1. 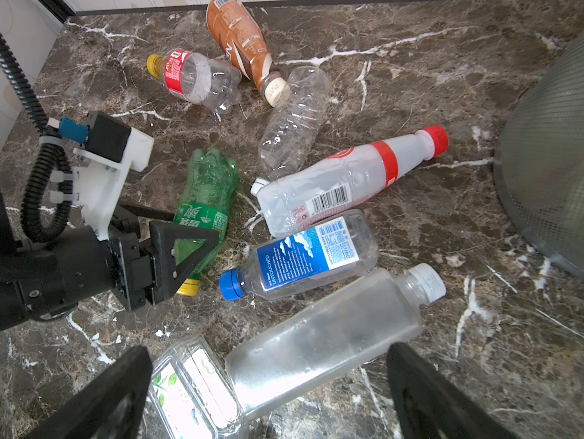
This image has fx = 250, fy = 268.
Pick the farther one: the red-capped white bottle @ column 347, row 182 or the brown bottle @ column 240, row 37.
the brown bottle
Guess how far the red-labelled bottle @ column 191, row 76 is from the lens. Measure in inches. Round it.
12 inches
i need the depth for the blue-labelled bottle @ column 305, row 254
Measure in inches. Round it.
9 inches
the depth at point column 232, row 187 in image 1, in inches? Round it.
12 inches
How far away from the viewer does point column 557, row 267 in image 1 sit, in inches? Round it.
10 inches
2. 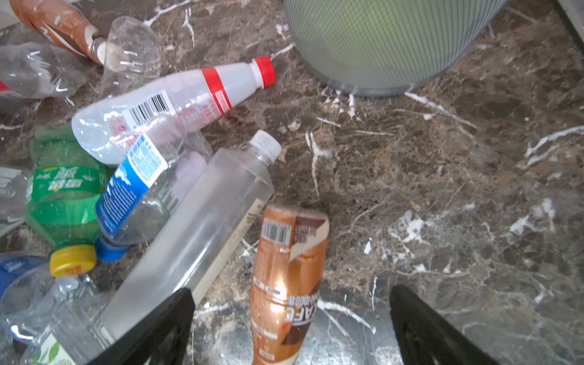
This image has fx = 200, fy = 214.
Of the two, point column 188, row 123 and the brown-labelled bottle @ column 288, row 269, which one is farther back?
point column 188, row 123
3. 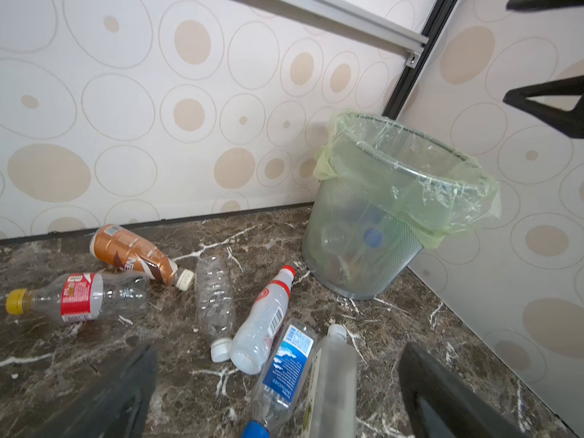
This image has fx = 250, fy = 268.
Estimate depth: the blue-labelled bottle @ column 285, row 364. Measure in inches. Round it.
13 inches
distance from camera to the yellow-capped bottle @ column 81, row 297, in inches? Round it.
12 inches
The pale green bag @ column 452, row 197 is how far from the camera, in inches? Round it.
13 inches
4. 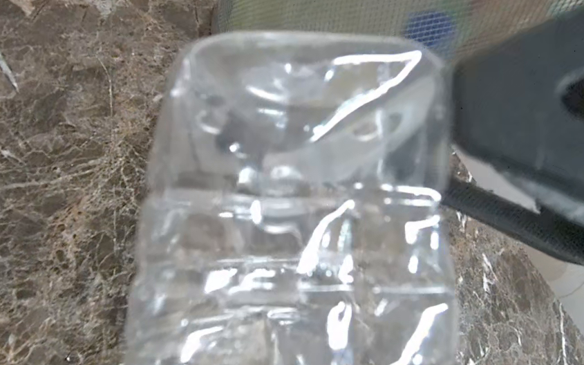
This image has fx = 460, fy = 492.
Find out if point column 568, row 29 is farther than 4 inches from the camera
no
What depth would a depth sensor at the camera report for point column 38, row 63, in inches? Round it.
11 inches
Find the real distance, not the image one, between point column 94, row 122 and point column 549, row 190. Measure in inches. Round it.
10 inches
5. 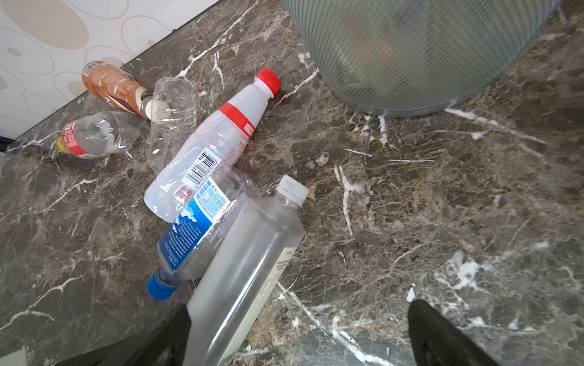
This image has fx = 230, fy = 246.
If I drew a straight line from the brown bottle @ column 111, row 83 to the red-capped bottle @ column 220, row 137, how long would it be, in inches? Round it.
10 inches
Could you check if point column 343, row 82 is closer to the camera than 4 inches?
no
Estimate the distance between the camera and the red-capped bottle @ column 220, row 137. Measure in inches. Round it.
10 inches
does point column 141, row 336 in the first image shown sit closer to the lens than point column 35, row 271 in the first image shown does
no
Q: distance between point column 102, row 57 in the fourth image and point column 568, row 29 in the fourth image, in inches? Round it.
11 inches
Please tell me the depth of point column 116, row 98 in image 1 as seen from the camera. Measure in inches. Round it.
16 inches
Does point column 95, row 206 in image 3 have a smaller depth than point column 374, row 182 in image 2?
no
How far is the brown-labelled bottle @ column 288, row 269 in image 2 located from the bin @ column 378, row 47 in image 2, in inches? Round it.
7 inches
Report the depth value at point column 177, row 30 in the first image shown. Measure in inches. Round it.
17 inches
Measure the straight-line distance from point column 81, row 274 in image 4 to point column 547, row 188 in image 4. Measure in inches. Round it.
9 inches
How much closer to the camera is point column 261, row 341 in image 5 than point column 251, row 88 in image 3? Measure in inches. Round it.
10 inches
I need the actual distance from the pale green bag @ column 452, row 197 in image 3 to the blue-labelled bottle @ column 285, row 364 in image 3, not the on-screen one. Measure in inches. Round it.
12 inches
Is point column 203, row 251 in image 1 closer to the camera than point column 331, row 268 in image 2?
no
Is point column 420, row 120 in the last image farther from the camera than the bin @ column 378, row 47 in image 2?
yes
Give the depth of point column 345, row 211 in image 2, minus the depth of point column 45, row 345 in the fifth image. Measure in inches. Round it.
-7 inches
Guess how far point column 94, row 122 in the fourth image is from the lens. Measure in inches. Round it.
11 inches
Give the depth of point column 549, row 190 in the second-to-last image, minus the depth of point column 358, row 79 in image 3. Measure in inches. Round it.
-21 inches
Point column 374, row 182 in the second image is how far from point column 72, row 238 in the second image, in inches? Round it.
12 inches
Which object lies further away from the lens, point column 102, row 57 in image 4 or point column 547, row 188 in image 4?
point column 102, row 57 in image 4
